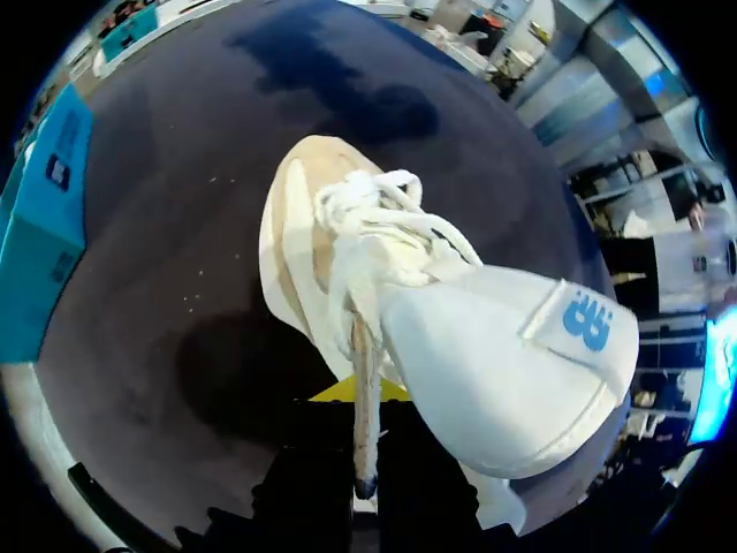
the depth at pixel (x=252, y=158)?
a) 19 centimetres
b) 13 centimetres
c) 30 centimetres
a

Need depth of pixel (x=257, y=303) from the camera.
a) 26 centimetres
b) 53 centimetres
c) 37 centimetres
d) 18 centimetres
d

Looking at this photo, what's the depth of pixel (x=460, y=160)?
a) 16 centimetres
b) 24 centimetres
b

farther from camera: pixel (x=323, y=371) or pixel (x=283, y=82)?
a) pixel (x=283, y=82)
b) pixel (x=323, y=371)
a

Where along the depth axis is pixel (x=435, y=142), counting from the camera?
a) 16 centimetres
b) 24 centimetres
c) 35 centimetres
b

What distance is pixel (x=316, y=127) from the camera at?
a) 30 centimetres
b) 44 centimetres
c) 21 centimetres
c

Calculate the distance from pixel (x=257, y=303) to pixel (x=435, y=142).
a) 25 centimetres
b) 108 centimetres
c) 52 centimetres
d) 225 centimetres
a

